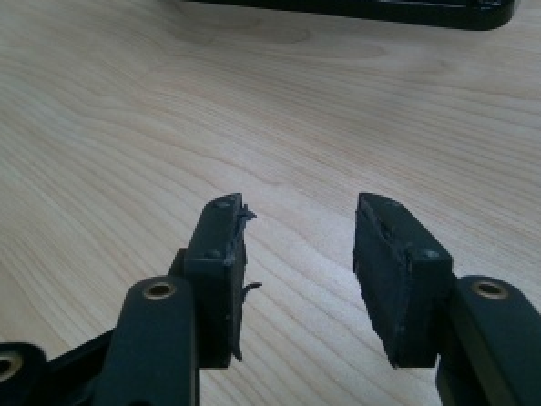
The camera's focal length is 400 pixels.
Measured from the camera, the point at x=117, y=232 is 206 millimeters away.
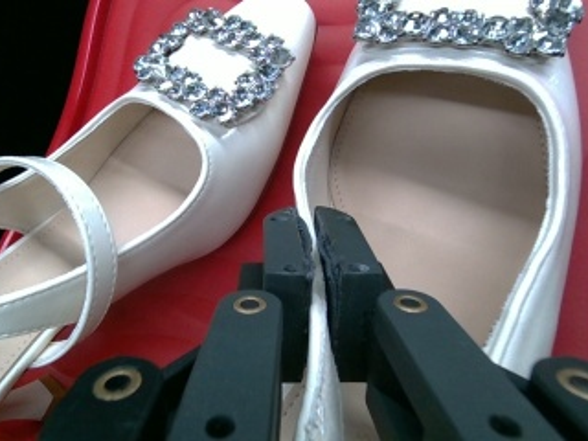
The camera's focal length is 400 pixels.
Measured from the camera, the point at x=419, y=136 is 148 millimeters away.
